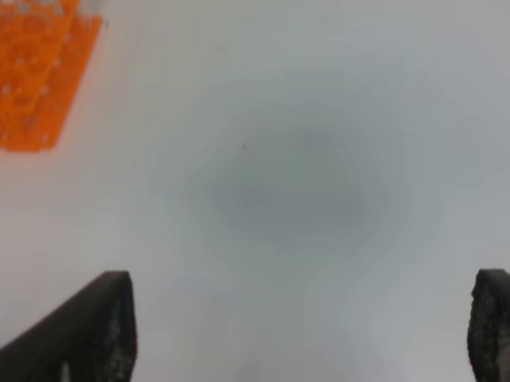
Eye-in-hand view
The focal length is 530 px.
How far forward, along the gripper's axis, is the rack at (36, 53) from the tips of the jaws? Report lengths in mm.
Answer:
approx. 356 millimetres
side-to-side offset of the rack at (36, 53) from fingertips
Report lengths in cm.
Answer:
left 20.9 centimetres
